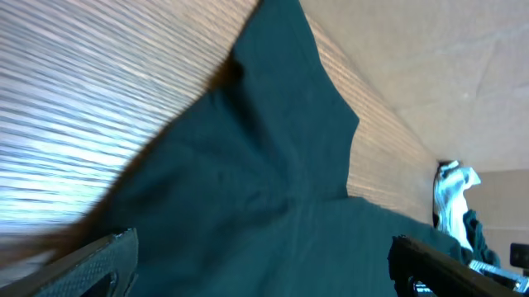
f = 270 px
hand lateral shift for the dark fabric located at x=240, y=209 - Left: 14 millimeters
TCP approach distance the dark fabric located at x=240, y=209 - 57 millimeters
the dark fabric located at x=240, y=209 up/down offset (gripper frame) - Down: 30 millimeters
